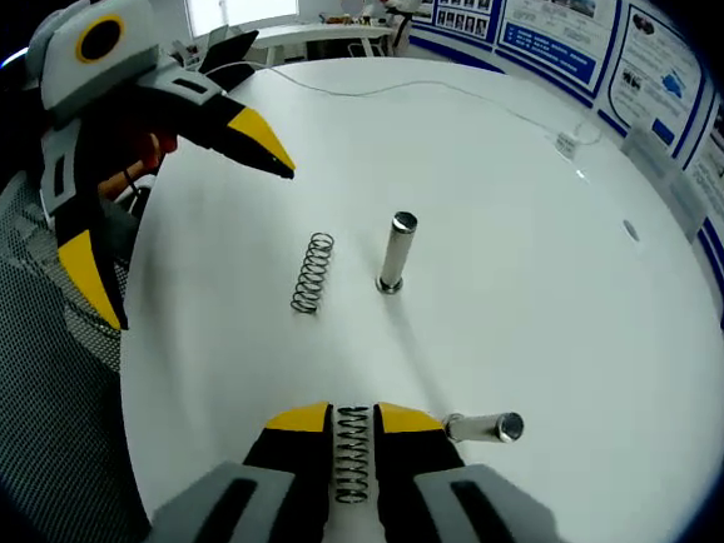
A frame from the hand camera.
> What's the range from the camera to the spot at pixel (214, 300), in millimeters?
149mm.
> Which one is more in the foreground, the spot at pixel (388, 64) or the spot at pixel (356, 458)?
The spot at pixel (356, 458).
> Please identify which of the held spring and the spot at pixel (313, 280) is nearest the camera.
The held spring.
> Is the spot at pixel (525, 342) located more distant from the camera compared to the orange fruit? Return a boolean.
Not in frame.
